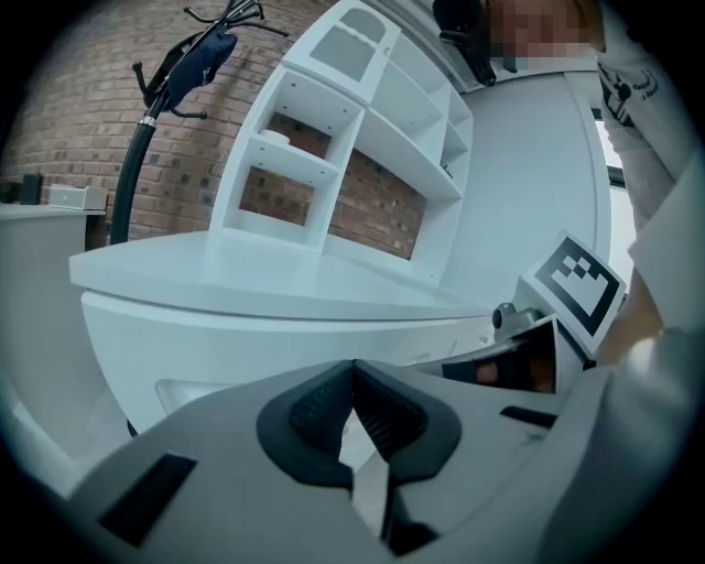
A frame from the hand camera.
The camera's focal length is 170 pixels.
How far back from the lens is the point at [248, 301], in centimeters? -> 9.1 cm
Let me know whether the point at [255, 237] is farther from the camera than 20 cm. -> yes
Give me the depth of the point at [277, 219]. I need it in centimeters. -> 61.6 cm
